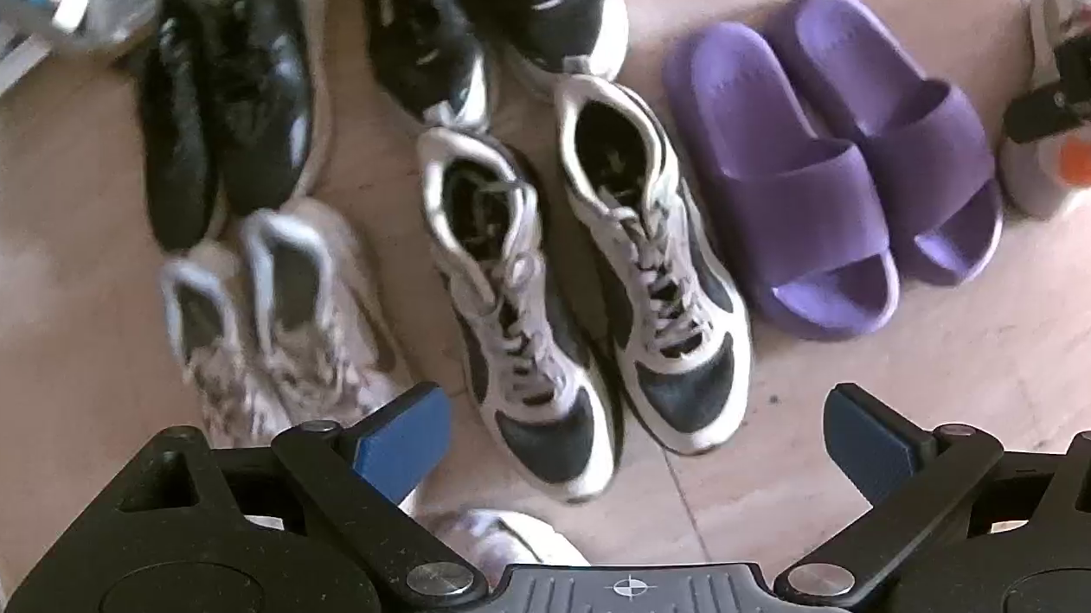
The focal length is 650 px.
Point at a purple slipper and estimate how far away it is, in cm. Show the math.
Location: (794, 206)
Edges: (709, 210), (860, 153)
Size in the image = √((860 − 709)² + (210 − 153)²) = 161 px
Actual size ≈ 10.8 cm
Depth = focal length × actual size ÷ size in the image = 650 × 10.8 ÷ 161 = 43.6 cm
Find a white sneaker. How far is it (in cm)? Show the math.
Location: (678, 319)
Edges: (606, 82), (714, 446)
Size in the image = √((714 − 606)² + (446 − 82)²) = 380 px
Actual size ≈ 23.7 cm
Depth = focal length × actual size ÷ size in the image = 650 × 23.7 ÷ 380 = 40.5 cm
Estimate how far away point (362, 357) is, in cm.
41.1
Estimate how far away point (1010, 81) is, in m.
0.486
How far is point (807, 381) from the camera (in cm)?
45.4
